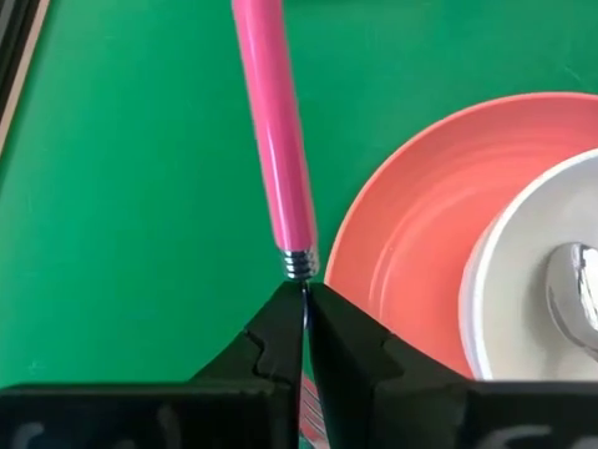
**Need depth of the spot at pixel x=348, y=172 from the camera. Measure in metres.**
~0.273 metres.

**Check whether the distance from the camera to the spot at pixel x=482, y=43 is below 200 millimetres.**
No.

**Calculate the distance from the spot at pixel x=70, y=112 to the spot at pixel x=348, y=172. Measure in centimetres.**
~20.3 centimetres.

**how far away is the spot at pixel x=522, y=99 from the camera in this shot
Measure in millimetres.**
~235 millimetres.

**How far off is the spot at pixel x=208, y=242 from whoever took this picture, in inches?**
~10.4 inches.

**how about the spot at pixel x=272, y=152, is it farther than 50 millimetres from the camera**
Yes.

